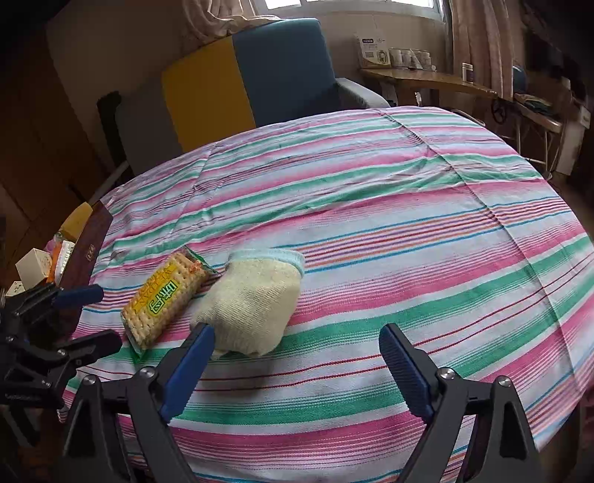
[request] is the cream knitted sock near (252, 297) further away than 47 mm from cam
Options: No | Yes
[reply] Yes
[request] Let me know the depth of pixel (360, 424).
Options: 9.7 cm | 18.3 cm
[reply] 9.7 cm
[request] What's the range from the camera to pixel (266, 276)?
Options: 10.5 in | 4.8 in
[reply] 4.8 in
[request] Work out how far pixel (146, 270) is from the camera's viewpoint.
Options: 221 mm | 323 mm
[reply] 221 mm
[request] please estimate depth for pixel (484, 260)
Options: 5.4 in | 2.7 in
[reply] 5.4 in
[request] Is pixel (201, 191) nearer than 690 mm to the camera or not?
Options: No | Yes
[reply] Yes
